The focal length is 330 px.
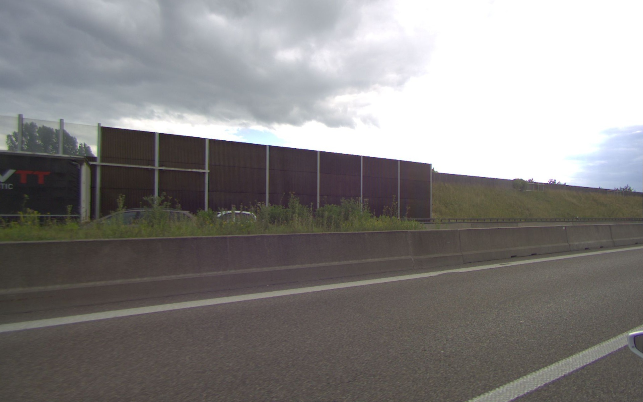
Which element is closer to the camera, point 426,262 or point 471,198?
point 426,262

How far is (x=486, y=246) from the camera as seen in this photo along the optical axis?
970cm

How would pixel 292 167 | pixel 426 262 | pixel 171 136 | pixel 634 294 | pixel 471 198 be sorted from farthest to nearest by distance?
pixel 471 198, pixel 292 167, pixel 171 136, pixel 426 262, pixel 634 294

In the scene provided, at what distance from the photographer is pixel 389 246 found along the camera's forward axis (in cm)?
785

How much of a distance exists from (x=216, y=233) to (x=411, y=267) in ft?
15.2

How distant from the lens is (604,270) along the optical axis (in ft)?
26.8

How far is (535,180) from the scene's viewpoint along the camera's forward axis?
232ft

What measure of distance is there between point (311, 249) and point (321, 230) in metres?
1.18

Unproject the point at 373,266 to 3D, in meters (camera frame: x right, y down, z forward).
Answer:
(1.11, 1.37, 7.46)

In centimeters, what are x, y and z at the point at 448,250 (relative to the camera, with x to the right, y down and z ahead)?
(336, 121, 887)

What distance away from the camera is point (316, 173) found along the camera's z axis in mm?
30766

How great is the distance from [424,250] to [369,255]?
1741mm

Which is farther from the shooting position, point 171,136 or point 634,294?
point 171,136

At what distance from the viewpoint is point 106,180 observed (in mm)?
16101

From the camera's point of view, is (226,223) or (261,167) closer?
(226,223)

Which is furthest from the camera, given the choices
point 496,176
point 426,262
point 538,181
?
point 538,181

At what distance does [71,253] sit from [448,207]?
47.7 meters

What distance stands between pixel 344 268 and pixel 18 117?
2420 cm

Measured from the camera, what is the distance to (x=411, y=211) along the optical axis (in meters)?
36.8

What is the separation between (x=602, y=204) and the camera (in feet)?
246

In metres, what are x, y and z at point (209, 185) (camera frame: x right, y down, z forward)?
(-8.95, -1.33, 25.87)

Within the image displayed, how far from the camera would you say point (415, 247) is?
827 centimetres

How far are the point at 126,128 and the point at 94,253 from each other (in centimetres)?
2163
